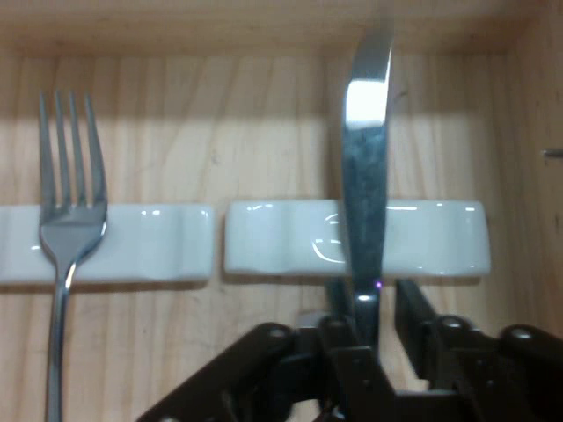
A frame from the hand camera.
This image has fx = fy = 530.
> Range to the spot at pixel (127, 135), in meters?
0.251
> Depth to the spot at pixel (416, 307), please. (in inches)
6.1
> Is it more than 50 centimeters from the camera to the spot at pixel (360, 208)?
Nope
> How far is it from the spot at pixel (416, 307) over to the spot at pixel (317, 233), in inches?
3.2
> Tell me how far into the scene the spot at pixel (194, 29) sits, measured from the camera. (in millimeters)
240
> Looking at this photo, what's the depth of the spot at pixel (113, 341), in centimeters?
22.8
